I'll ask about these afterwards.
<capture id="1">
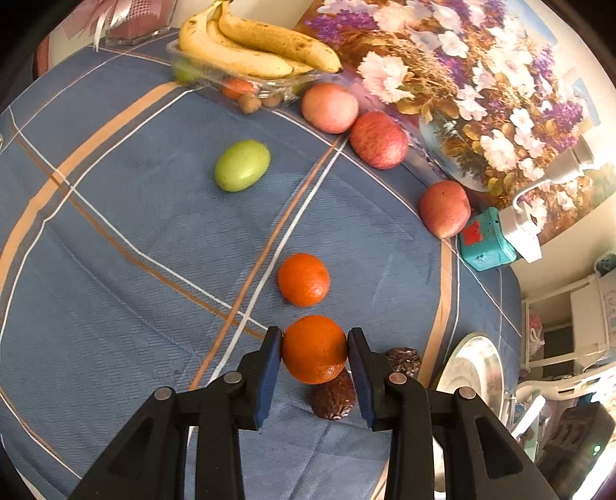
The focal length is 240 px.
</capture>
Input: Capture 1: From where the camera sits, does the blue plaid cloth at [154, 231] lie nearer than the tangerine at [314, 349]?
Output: nope
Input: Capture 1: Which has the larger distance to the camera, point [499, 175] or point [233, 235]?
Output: point [499, 175]
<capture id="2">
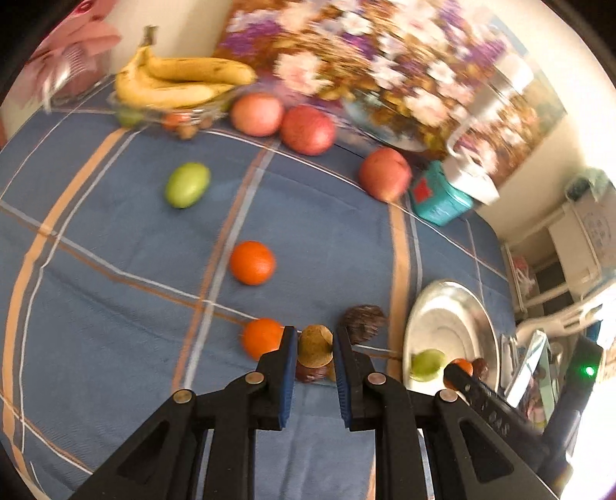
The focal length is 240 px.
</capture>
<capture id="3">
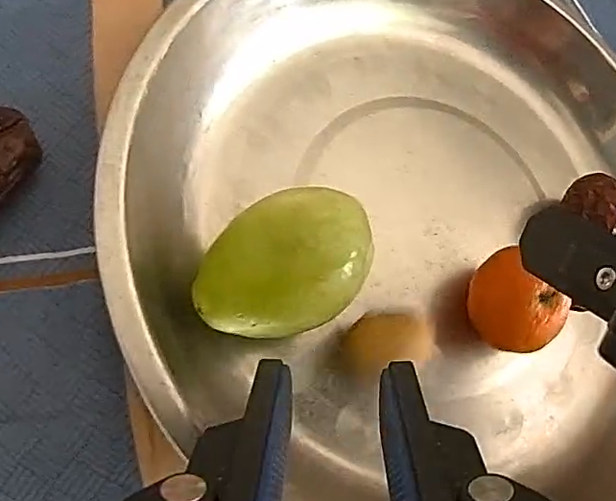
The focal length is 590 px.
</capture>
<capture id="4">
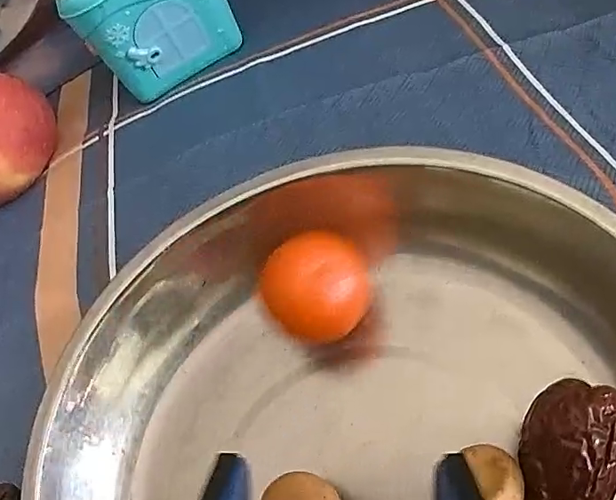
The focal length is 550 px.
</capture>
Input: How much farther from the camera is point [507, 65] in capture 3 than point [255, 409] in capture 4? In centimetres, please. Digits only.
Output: 5.1
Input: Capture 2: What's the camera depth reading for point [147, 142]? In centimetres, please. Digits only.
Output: 22.0
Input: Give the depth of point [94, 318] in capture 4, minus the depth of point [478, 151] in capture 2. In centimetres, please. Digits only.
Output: -12.4
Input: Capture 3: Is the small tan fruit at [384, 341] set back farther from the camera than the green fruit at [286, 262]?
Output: yep
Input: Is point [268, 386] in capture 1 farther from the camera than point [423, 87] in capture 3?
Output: nope
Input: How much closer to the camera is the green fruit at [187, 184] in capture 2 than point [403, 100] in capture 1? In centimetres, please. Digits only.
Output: 5.2
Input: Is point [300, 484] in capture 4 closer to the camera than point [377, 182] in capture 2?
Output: yep
